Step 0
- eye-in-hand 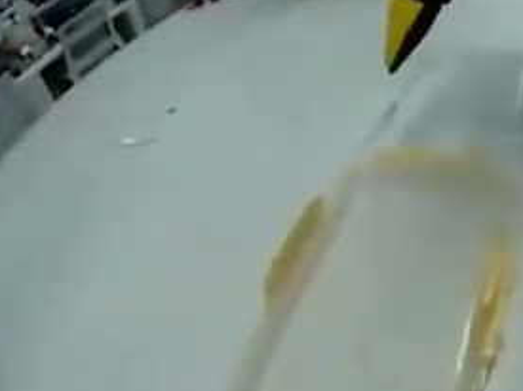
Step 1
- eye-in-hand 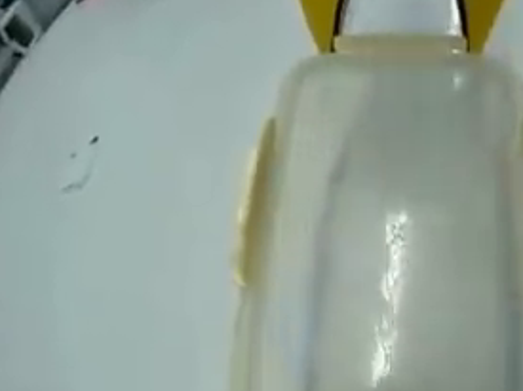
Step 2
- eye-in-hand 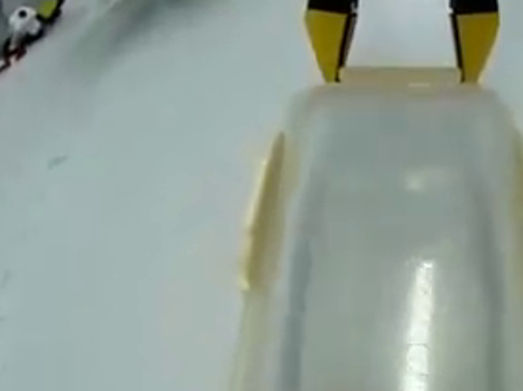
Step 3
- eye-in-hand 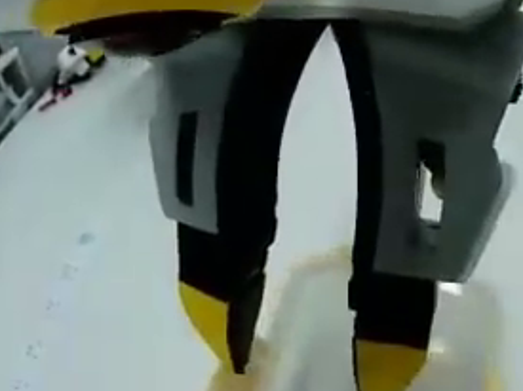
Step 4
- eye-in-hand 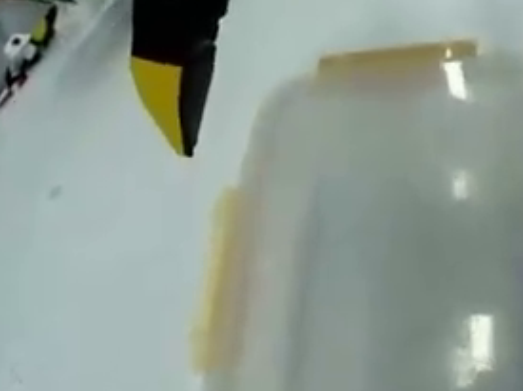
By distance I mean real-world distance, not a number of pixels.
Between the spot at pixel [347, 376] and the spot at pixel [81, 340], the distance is 0.194 meters.
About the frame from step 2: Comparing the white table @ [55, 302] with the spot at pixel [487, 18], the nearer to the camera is the spot at pixel [487, 18].
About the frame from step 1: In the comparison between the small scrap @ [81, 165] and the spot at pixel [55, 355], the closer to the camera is the spot at pixel [55, 355].
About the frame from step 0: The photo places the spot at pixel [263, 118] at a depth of 0.360 meters.
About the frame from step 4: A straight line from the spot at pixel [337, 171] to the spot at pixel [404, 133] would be 0.042 meters long.
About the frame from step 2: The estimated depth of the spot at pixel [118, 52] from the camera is 0.489 meters.
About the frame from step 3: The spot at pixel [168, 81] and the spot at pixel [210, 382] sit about 0.209 meters from each other.
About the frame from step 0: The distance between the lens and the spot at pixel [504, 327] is 0.147 meters.
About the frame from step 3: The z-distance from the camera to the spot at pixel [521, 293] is 0.219 meters.
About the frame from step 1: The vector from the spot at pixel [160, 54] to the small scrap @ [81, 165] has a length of 0.152 meters.
